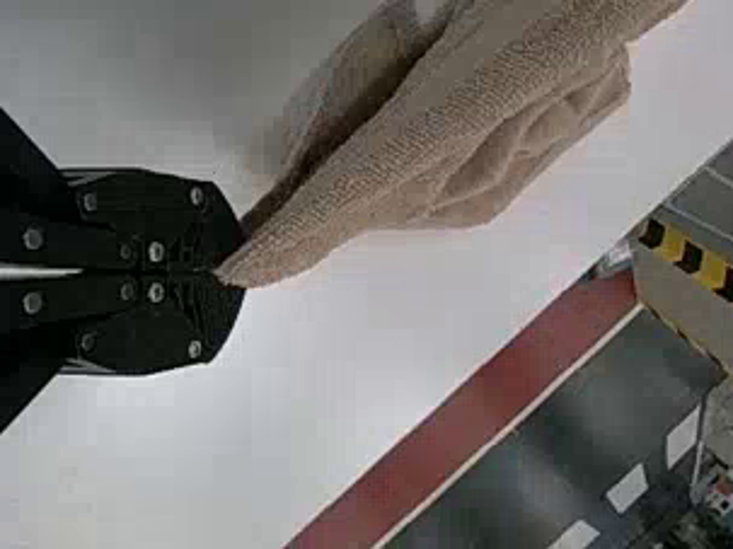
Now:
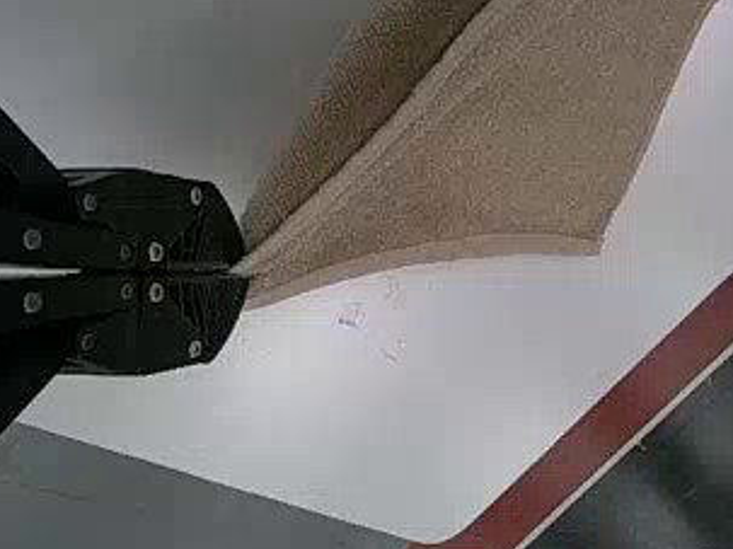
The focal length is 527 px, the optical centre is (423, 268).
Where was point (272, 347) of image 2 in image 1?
out of view
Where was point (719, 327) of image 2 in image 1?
[590, 323]
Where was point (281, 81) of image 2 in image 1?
out of view
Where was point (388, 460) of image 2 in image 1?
out of view
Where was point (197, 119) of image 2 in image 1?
out of view
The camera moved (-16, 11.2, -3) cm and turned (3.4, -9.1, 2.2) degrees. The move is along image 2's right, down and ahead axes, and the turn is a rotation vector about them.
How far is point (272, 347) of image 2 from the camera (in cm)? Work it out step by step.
Same point in image 1: out of view, so can't triangulate
Depth by eye ≈ 30.8 cm
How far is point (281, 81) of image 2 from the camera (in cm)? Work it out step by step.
Same point in image 1: out of view, so can't triangulate
Depth by eye ≈ 23.6 cm
